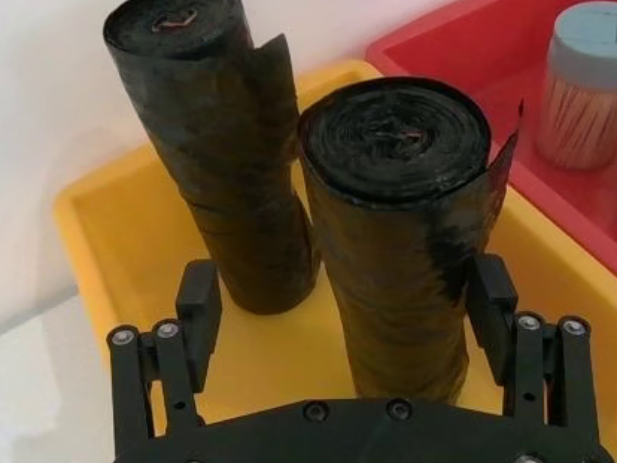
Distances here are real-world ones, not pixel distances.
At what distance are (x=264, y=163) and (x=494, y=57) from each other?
0.228 m

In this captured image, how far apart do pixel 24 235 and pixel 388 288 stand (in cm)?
21.2

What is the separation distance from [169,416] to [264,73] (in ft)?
0.336

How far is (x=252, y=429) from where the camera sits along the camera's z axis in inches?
4.44

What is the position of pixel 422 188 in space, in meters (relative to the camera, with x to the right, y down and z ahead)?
(0.025, -0.010, 0.129)

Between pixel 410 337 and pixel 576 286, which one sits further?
pixel 576 286

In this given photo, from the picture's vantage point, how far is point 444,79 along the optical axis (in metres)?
0.364

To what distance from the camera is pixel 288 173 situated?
231 millimetres

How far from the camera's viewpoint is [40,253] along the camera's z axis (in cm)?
30.4

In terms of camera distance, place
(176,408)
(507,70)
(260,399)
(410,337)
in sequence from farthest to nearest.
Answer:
(507,70)
(260,399)
(410,337)
(176,408)

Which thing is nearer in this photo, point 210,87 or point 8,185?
point 210,87

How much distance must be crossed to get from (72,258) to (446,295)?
17.2 cm

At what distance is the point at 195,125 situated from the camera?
194 mm

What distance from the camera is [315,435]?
111mm

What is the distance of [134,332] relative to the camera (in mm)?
151

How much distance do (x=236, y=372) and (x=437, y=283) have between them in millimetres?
151

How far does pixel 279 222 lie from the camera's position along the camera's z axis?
24.9 cm

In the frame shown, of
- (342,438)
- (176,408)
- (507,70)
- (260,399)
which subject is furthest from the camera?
(507,70)

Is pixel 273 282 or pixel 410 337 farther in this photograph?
pixel 273 282

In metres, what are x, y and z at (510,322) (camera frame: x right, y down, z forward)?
(0.052, 0.024, 0.151)

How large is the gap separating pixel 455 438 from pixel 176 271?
24.0 cm

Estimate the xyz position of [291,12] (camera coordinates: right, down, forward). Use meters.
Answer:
(-0.009, -0.113, 0.298)

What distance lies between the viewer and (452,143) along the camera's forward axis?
137 mm
